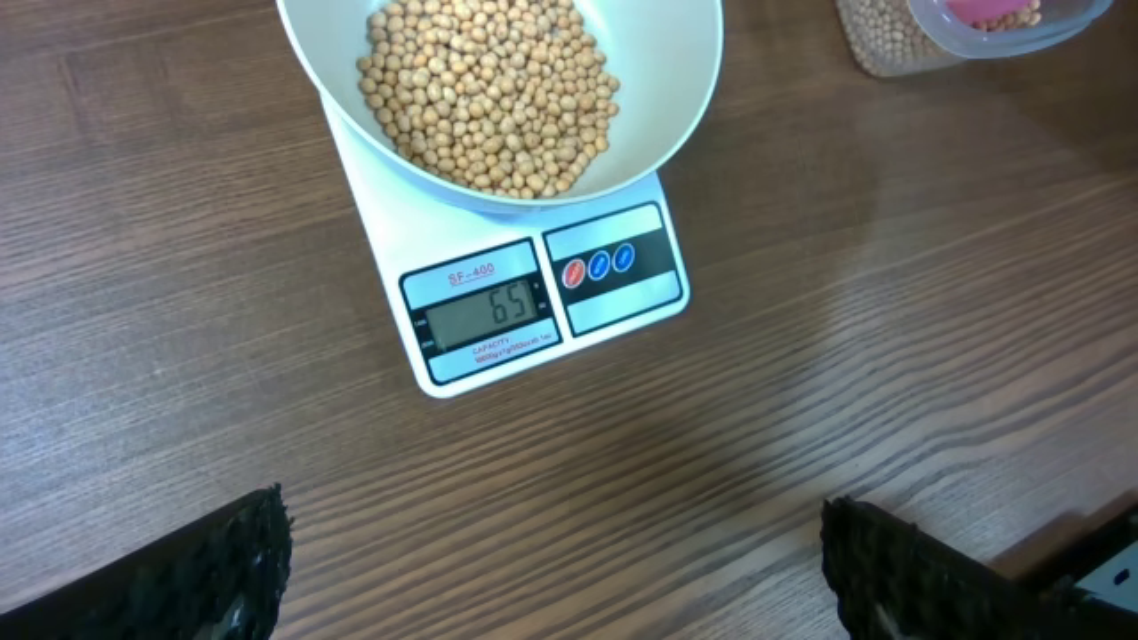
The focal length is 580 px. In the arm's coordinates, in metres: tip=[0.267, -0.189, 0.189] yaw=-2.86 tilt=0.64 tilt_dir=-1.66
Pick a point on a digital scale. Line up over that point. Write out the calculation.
Digital scale: at (516, 287)
Where the gripper would land: (461, 438)
Offset right in the image ~ 0.023 m
Offset up in the image ~ 0.075 m
Image right, in the arm's axes = (cos(yaw), sin(yaw)) = (cos(-2.86), sin(-2.86)) = (-0.961, -0.278)
Image up, in the arm's axes = (-sin(yaw), cos(yaw)) = (0.278, -0.961)
Move = offset right * image right + offset up * image up = 0.023 * (-0.961, -0.278) + 0.075 * (0.278, -0.961) = (-0.001, -0.078) m
Goal = tip + move = (0.267, -0.189) + (-0.001, -0.078) = (0.266, -0.267) m
Distance to move = sqrt((-0.001)**2 + (-0.078)**2) = 0.078 m
Already lined up (within 0.02 m)? 0.078 >= 0.02, so no
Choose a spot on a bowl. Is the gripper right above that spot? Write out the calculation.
Bowl: at (658, 34)
Where the gripper would land: (461, 438)
Offset right in the image ~ 0.078 m
Offset up in the image ~ 0.189 m
Image right, in the arm's axes = (cos(yaw), sin(yaw)) = (cos(-2.86), sin(-2.86)) = (-0.961, -0.278)
Image up, in the arm's axes = (-sin(yaw), cos(yaw)) = (0.278, -0.961)
Move = offset right * image right + offset up * image up = 0.078 * (-0.961, -0.278) + 0.189 * (0.278, -0.961) = (-0.022, -0.203) m
Goal = tip + move = (0.267, -0.189) + (-0.022, -0.203) = (0.245, -0.392) m
Distance to move = sqrt((-0.022)**2 + (-0.203)**2) = 0.204 m
Lined up (within 0.02 m)? 0.204 >= 0.02, so no
